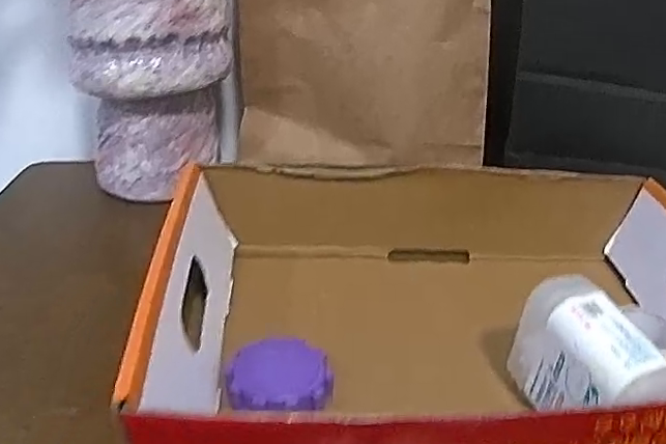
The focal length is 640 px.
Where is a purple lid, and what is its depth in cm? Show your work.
Position in the image: (279, 373)
Edges: (223, 375), (334, 375)
Apparent span = 334 - 223 = 111 px
True span ≈ 5.5 cm
Depth = focal length × true span / apparent span = 640 × 5.5 / 111 = 31.7 cm
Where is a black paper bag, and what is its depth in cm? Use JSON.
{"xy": [645, 8], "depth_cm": 39.0}
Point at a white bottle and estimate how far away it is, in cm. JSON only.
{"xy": [589, 352], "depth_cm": 26.0}
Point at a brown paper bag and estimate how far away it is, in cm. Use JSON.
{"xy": [359, 20], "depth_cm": 46.5}
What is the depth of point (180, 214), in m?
0.341
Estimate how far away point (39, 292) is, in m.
0.403
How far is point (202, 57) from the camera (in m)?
0.454
